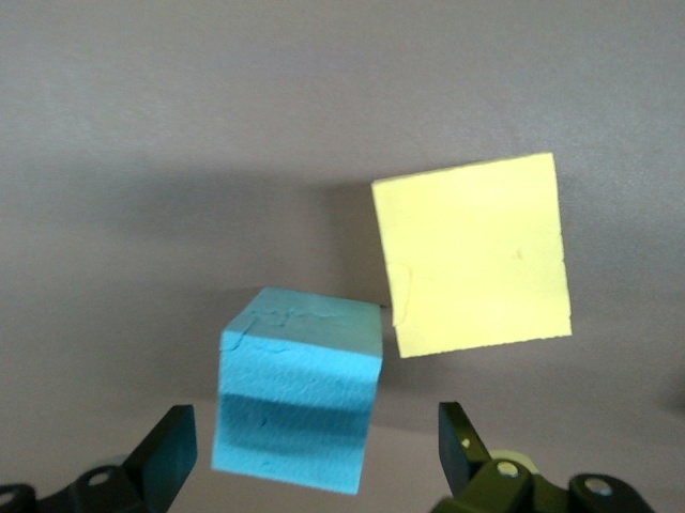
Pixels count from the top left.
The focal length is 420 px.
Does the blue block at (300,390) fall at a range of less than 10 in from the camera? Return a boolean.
True
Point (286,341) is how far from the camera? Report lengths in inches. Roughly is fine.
6 in from the camera.
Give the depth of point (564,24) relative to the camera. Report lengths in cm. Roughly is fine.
Point (564,24) sits about 17 cm away.
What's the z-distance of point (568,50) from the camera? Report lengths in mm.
Its depth is about 176 mm.
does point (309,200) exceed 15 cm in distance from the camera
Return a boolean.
True
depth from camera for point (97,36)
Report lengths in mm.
Maybe 191 mm.
